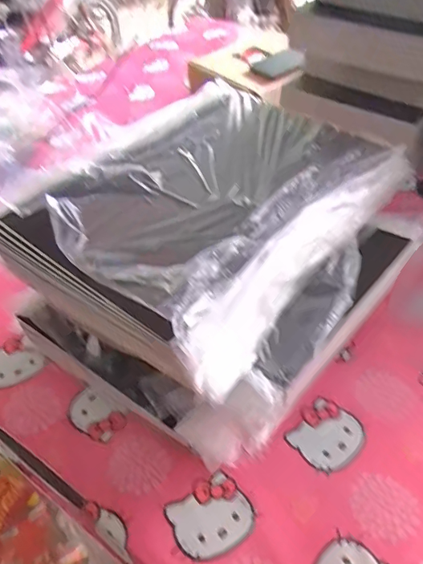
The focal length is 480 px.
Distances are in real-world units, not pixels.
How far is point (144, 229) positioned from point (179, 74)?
0.970 m

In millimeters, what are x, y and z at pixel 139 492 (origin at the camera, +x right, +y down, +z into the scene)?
(-75, 220, 489)

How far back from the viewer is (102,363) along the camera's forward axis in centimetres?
51.9

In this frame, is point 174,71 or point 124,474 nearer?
point 124,474

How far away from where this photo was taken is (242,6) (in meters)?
1.678

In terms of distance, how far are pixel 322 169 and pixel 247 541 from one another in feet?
1.289

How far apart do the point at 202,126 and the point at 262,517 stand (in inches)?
18.14

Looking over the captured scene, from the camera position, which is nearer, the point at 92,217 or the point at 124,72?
the point at 92,217

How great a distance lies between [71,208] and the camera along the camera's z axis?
1.610ft

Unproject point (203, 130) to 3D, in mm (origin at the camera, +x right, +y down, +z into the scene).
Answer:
(-10, -189, 606)

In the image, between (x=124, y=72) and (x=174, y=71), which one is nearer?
(x=124, y=72)

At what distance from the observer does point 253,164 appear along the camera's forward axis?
1.792 feet

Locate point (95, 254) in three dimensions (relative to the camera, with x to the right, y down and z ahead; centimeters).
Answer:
(-10.9, -2.5, 45.0)

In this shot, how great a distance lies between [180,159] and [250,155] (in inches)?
3.17

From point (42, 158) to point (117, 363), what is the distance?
0.599 metres

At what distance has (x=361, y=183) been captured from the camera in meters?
0.505

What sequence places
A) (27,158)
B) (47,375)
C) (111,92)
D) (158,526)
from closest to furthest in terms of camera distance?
(158,526) < (47,375) < (27,158) < (111,92)

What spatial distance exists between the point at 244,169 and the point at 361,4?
487 mm

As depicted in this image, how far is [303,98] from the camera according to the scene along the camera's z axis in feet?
3.004

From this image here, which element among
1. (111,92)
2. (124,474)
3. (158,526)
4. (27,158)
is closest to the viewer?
(158,526)

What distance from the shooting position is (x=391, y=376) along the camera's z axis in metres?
0.570

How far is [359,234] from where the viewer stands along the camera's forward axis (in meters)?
0.531

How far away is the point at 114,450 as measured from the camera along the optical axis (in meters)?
0.529
